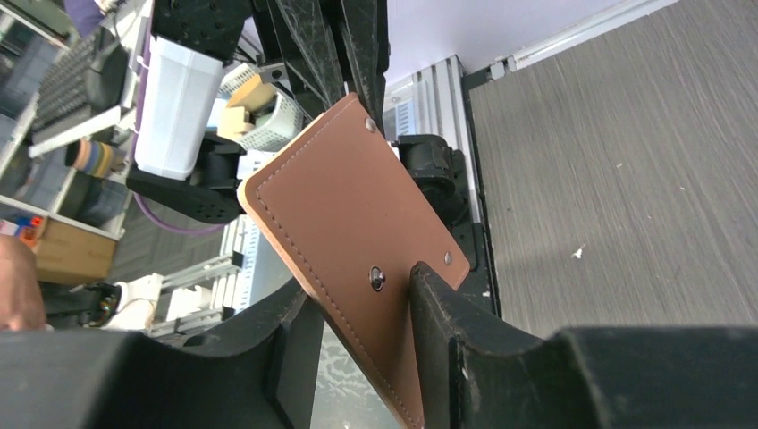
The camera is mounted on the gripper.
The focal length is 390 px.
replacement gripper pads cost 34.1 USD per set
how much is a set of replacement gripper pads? A set costs 34.1 USD.
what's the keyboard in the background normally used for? typing on a computer
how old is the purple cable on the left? Can't tell the cable's age from a photo.
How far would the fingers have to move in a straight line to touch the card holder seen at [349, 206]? 0.031 m
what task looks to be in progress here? handing an item between two grippers
